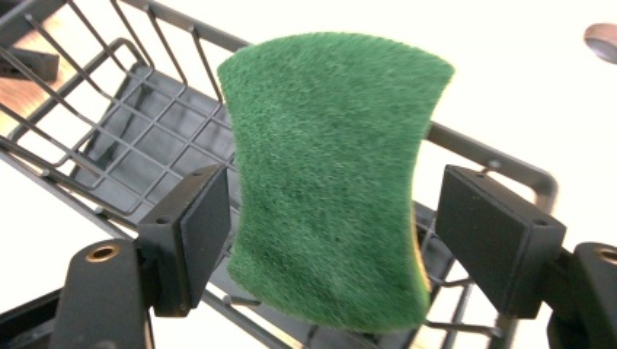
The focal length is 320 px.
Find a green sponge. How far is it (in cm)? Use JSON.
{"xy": [332, 93], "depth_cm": 9.4}
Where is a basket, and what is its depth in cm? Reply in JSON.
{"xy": [122, 125], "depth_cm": 20.1}
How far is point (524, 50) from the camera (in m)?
0.263
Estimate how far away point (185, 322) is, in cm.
18.2
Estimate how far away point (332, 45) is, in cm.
9.2
